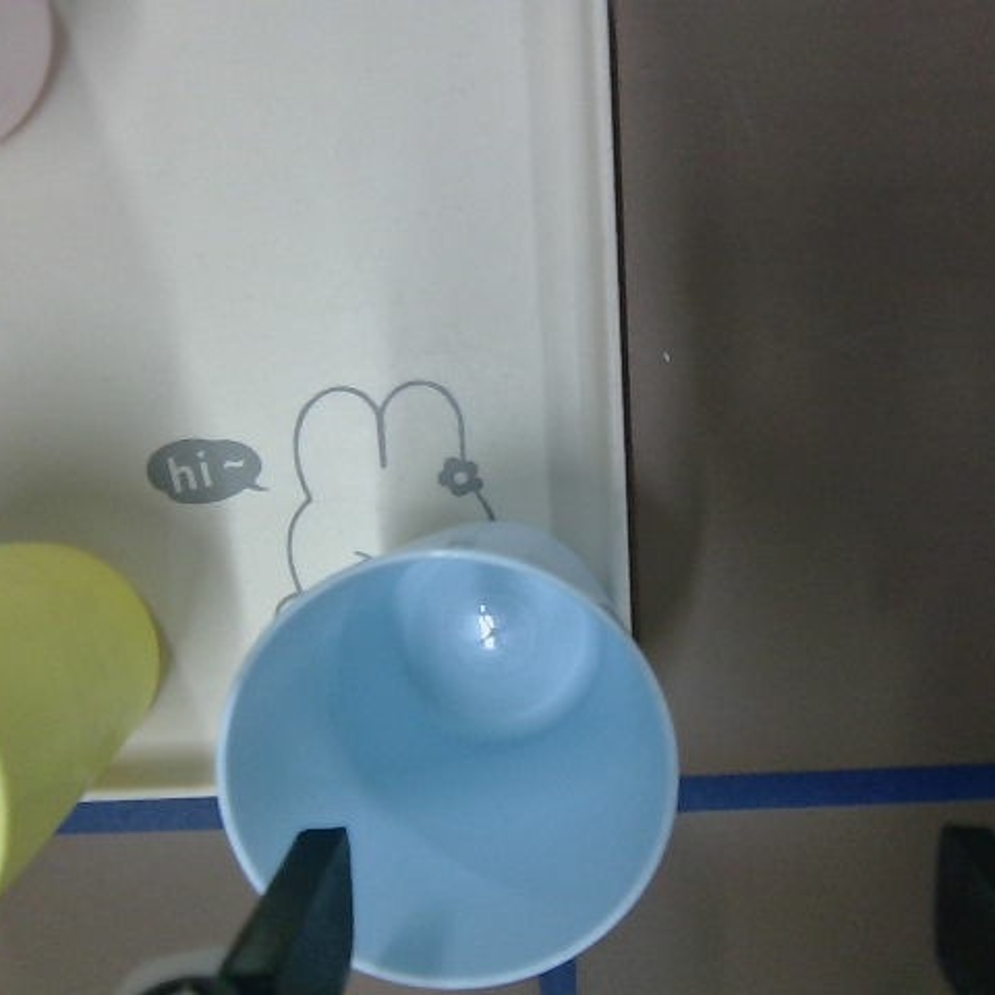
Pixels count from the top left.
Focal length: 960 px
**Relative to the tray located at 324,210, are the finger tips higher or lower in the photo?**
The finger tips are lower in the photo.

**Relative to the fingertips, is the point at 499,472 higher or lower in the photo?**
The point at 499,472 is higher in the photo.

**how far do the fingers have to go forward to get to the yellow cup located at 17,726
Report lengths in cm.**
Roughly 1.0 cm ahead of the tips.

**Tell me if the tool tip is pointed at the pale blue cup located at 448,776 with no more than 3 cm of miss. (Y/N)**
N.

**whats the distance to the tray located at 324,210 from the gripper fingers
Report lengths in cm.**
16.1 cm, roughly.

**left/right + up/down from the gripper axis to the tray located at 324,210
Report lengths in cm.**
Move the gripper 7.3 cm to the left and 11.8 cm up.

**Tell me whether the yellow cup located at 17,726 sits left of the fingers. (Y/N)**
Y.

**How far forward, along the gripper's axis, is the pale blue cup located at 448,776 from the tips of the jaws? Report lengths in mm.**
Something like 58 mm.

